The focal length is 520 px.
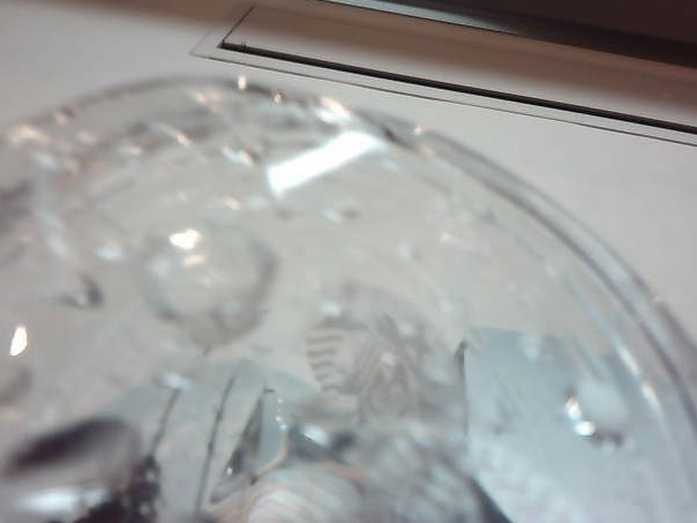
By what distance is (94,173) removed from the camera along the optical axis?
0.781 feet

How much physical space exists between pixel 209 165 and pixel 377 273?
0.104 m

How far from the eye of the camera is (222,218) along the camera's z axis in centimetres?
22.6

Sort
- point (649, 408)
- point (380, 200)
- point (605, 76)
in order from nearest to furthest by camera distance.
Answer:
point (649, 408)
point (380, 200)
point (605, 76)

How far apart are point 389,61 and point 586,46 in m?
0.199

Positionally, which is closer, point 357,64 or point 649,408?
point 649,408

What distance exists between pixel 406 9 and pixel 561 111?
186 mm

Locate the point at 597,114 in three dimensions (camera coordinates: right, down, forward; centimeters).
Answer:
(16.6, -9.8, 35.2)

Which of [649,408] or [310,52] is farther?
[310,52]

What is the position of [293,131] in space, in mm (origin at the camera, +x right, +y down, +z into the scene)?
(-30, -71, 288)

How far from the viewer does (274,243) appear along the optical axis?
21.8 centimetres

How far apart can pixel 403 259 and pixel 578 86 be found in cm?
25.6

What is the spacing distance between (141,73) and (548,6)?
1.071ft

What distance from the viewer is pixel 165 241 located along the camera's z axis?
21.2 cm

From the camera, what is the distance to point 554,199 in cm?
26.8

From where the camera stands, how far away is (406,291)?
204mm

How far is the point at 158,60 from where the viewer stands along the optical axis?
33.1 centimetres

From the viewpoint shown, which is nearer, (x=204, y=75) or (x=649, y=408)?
(x=649, y=408)

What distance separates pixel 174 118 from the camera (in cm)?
28.2

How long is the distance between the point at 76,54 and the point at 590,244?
311mm

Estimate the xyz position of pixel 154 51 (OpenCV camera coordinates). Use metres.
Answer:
(-0.125, -0.135, 0.341)

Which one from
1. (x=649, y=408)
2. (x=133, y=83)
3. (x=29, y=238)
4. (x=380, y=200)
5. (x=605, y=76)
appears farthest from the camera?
(x=605, y=76)

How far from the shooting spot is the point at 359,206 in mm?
244
